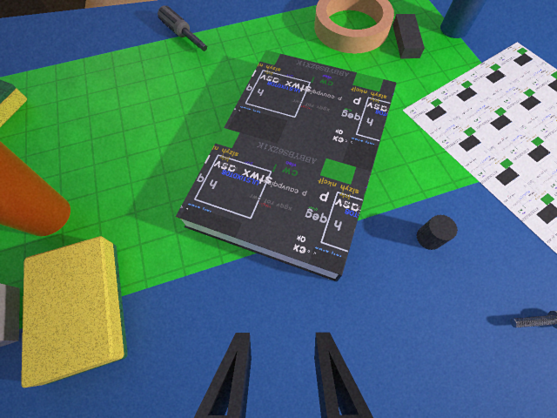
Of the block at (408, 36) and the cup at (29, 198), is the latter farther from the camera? no
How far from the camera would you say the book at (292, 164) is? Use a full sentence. From the viewpoint of this photo, the book at (292, 164) is 31.4 cm away.
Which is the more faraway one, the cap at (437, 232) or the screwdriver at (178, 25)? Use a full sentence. Of the cap at (437, 232) and the screwdriver at (178, 25), the more distant from the viewpoint is the screwdriver.
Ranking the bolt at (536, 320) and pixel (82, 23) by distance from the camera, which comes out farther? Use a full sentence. Out of the bolt at (536, 320) and pixel (82, 23), the one further from the camera is pixel (82, 23).
